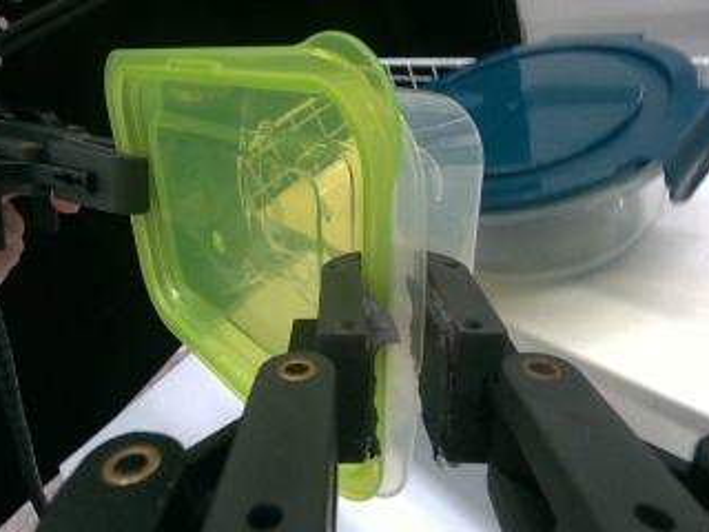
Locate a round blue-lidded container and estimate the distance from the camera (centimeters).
579,109, 21.9 centimetres
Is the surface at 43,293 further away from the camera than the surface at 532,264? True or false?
true
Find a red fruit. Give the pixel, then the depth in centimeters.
No red fruit in view, so I can't say.
